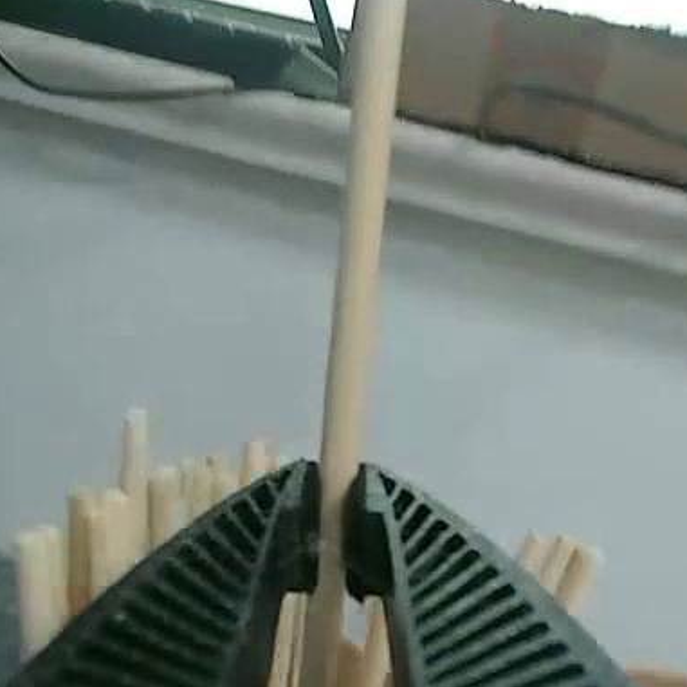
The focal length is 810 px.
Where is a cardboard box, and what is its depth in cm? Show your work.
Pixel: (487, 60)
Edge pixels: (596, 162), (626, 27)
Size in the image = √((626 - 596)² + (162 - 27)²) = 138 px
Actual size ≈ 5.0 cm
Depth = focal length × actual size / size in the image = 810 × 5.0 / 138 = 29.3 cm
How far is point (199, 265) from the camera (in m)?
0.400
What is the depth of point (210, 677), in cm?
8.3
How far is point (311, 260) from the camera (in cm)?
38.5
